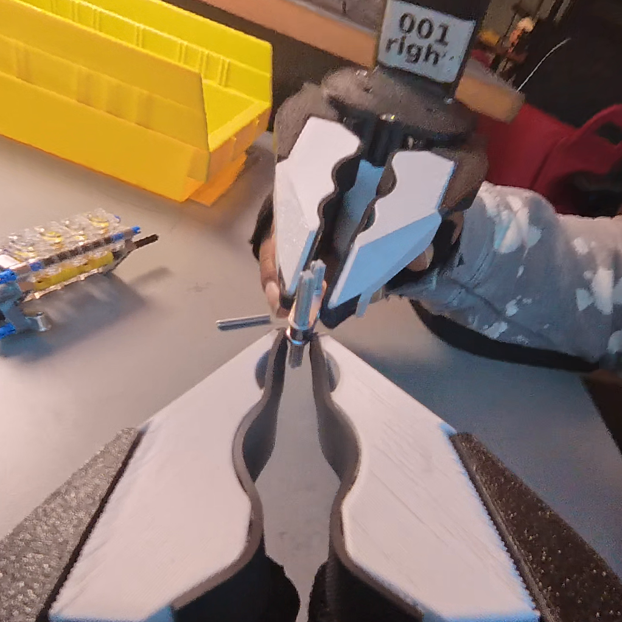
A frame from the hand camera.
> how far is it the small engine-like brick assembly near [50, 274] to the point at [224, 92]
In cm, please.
36.7 centimetres.
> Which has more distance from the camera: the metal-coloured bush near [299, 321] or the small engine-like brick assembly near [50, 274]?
The small engine-like brick assembly.
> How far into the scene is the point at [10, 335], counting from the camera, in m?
0.253 metres.
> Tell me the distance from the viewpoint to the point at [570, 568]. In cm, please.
6.6 centimetres.
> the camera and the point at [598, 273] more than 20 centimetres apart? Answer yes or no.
Yes.
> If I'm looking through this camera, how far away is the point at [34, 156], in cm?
42.3 centimetres.
